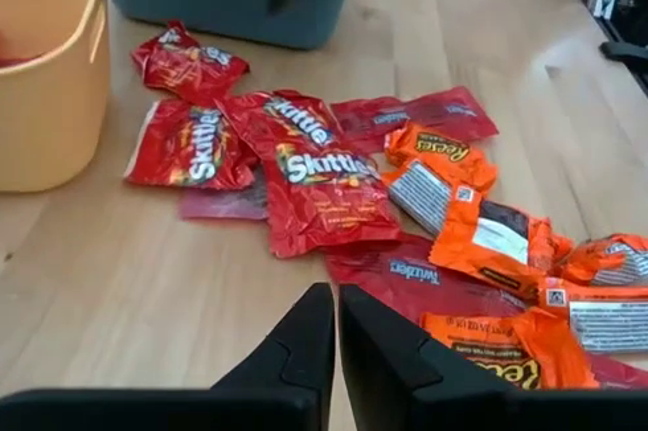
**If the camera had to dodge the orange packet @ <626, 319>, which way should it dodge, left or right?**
left

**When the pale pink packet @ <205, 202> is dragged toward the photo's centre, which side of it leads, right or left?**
right

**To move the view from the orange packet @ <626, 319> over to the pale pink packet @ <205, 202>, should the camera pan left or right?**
left

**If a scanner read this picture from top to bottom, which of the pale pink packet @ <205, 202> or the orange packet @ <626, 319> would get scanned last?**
the orange packet

